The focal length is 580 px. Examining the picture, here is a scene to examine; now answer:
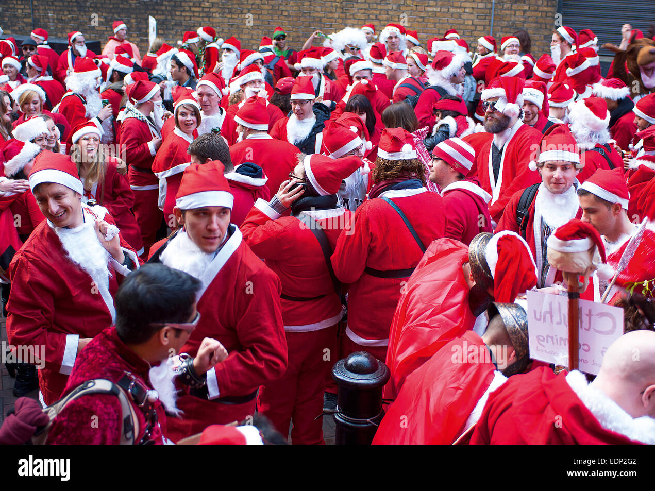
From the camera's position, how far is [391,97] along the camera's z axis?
33.8ft

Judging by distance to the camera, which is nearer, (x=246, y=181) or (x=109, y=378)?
(x=109, y=378)

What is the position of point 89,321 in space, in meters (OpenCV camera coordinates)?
(-1.21, 0.39, 2.97)

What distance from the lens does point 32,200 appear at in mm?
4718

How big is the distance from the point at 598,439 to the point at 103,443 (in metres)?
1.43

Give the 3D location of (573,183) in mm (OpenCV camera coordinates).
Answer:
(1856, -470, 4399)

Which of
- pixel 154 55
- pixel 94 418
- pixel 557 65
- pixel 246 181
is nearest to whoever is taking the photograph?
pixel 94 418

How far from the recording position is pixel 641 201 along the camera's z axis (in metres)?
4.47

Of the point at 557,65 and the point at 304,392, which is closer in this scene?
the point at 304,392

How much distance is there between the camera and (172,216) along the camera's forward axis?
18.4 feet

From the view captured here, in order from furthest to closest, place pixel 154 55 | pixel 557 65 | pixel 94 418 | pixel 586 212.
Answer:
pixel 154 55, pixel 557 65, pixel 586 212, pixel 94 418

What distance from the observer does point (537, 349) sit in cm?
217

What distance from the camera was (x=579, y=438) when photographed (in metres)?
1.66

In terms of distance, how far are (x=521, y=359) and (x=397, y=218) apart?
1.56 metres

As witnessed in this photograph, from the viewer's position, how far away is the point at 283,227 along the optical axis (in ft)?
11.7

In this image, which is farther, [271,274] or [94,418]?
[271,274]

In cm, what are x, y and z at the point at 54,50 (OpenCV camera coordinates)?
(-706, -504, 1511)

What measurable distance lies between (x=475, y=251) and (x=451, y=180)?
1.88 meters

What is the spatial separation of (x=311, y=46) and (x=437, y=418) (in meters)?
14.7

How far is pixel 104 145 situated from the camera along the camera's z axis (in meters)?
7.51

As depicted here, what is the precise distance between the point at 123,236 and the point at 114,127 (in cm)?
355

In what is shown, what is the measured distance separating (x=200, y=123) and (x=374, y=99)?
307cm

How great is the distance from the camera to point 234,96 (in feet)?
26.4
